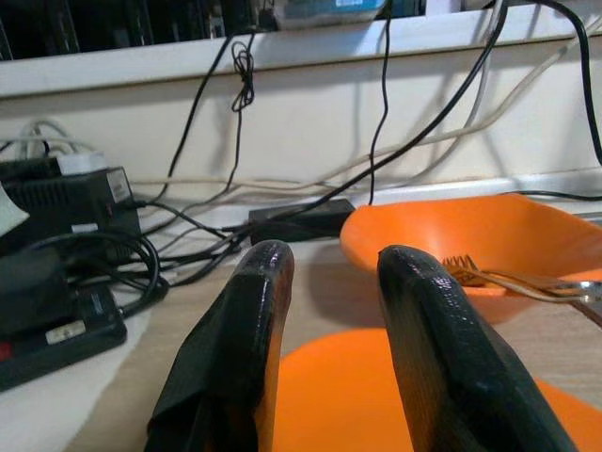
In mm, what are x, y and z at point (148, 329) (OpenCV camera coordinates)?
(-127, 82, 308)

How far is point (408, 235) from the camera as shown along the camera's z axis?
1.172 feet

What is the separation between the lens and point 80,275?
14.82 inches

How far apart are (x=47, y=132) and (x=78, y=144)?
43mm

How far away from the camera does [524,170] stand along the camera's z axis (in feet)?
1.667

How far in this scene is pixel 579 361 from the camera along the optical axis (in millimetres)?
226

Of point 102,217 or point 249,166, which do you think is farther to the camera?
point 249,166

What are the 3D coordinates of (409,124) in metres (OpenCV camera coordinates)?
(0.131, -0.130, 0.478)

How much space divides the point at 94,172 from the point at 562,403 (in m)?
0.448

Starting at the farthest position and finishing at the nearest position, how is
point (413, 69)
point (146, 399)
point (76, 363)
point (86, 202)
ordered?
point (413, 69) > point (86, 202) > point (76, 363) > point (146, 399)

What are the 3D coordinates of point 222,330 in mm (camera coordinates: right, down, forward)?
(-14, 17, 65)

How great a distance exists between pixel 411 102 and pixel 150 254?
34.8 cm

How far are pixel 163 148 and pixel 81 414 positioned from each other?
0.342 meters

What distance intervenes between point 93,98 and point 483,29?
18.49 inches

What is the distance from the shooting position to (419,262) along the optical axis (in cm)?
8.5

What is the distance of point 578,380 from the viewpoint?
0.212 m

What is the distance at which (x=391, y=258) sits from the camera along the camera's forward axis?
9.4cm

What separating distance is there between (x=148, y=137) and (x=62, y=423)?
1.163 feet

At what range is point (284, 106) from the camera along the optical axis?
472mm

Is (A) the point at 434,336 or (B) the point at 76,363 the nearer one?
(A) the point at 434,336

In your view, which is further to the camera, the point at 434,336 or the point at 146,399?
the point at 146,399

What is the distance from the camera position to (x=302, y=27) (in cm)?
41.4

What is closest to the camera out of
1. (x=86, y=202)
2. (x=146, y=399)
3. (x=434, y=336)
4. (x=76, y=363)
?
(x=434, y=336)
